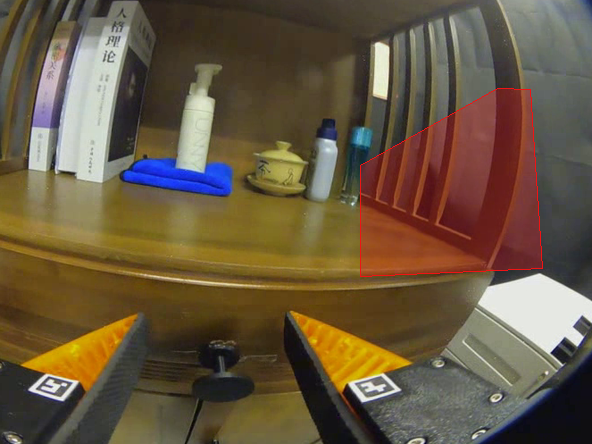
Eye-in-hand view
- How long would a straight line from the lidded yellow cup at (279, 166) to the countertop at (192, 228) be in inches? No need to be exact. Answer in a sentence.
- The lidded yellow cup at (279, 166) and the countertop at (192, 228) sit about 8 inches from each other.
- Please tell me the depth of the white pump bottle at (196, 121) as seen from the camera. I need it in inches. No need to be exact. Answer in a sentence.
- The image puts the white pump bottle at (196, 121) at a depth of 14 inches.
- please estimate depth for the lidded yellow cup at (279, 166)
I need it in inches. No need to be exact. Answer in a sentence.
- Seen from the camera, the lidded yellow cup at (279, 166) lies at a depth of 15 inches.
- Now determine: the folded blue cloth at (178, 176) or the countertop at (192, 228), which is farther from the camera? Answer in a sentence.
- Comparing the folded blue cloth at (178, 176) with the countertop at (192, 228), the object at greater depth is the folded blue cloth.
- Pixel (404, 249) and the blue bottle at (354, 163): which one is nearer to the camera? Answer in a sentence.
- Of the two, pixel (404, 249) and the blue bottle at (354, 163), the one nearest the camera is pixel (404, 249).
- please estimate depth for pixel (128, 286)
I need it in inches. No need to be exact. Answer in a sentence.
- The distance between the lens and pixel (128, 286) is 6 inches.
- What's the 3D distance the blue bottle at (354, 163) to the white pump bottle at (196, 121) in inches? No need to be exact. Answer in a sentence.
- Measured in 3D, the distance from the blue bottle at (354, 163) to the white pump bottle at (196, 121) is 10 inches.
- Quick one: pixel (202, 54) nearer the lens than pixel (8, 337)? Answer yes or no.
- no
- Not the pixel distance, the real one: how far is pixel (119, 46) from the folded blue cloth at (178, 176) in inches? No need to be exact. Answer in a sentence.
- Measured in 3D, the distance from pixel (119, 46) to the folded blue cloth at (178, 176) is 8 inches.
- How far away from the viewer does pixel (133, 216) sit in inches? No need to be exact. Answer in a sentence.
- Along the camera's viewing axis, pixel (133, 216) is 8 inches out.
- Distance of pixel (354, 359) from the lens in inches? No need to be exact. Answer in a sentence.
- The camera sees pixel (354, 359) at a depth of 4 inches.
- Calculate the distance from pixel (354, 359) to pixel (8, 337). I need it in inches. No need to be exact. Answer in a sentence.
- The distance from pixel (354, 359) to pixel (8, 337) is 9 inches.
